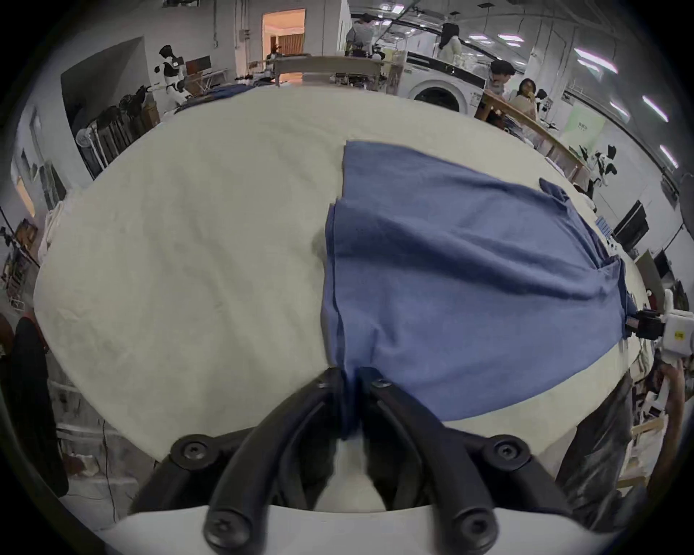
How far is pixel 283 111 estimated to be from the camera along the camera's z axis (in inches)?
13.44

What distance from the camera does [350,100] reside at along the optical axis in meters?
0.442

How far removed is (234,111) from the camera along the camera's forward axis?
1.162 feet

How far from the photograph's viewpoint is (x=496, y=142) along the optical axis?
46.3cm

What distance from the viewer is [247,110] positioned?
357 mm

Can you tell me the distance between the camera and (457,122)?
1.639 ft

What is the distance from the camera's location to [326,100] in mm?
420

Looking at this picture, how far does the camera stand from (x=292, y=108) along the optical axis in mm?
356

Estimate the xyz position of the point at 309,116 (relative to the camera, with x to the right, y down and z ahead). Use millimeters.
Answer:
(-74, -318, 321)

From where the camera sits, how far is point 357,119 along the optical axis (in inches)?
13.14

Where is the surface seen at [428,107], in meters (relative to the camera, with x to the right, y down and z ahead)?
(0.317, -0.671, 0.583)
